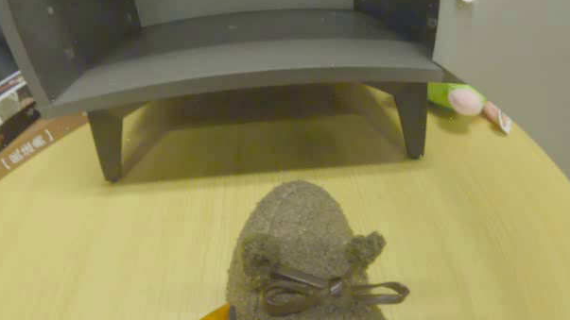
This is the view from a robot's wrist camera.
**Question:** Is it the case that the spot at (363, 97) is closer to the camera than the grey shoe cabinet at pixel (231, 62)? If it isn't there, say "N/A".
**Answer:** no

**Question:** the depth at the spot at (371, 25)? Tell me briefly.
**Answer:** Maybe 33.8 centimeters.

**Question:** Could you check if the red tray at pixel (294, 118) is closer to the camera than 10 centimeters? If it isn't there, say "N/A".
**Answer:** N/A

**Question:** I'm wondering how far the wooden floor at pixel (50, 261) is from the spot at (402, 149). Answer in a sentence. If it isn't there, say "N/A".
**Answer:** My estimate is 39.0 centimeters.

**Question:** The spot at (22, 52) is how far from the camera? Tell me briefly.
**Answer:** Close to 16.0 centimeters.

